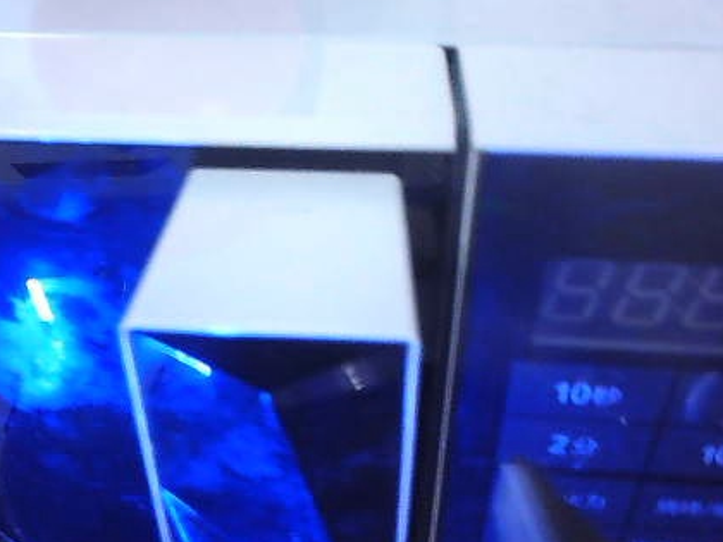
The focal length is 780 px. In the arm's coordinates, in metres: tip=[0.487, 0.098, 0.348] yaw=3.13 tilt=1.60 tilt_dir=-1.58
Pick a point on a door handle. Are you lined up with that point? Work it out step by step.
Door handle: pixel (269, 355)
Where the gripper would land if it went straight down: (222, 467)
Offset right in the image ≈ 0.006 m
Offset up in the image ≈ 0.004 m
Image right, in the arm's axes = (cos(yaw), sin(yaw)) = (cos(3.13), sin(3.13)) = (-1.000, 0.012)
Image up, in the arm's axes = (-sin(yaw), cos(yaw)) = (-0.012, -1.000)
Move = offset right × image right + offset up × image up = 0.006 × (-1.000, 0.012) + 0.004 × (-0.012, -1.000) = (-0.006, -0.004) m
Target = tip + move = (0.487, 0.098) + (-0.006, -0.004) = (0.481, 0.094) m
Length of the move = √((-0.006)² + (-0.004)²) = 0.007 m
Lined up (within 0.02 m)? 0.007 < 0.02, so yes
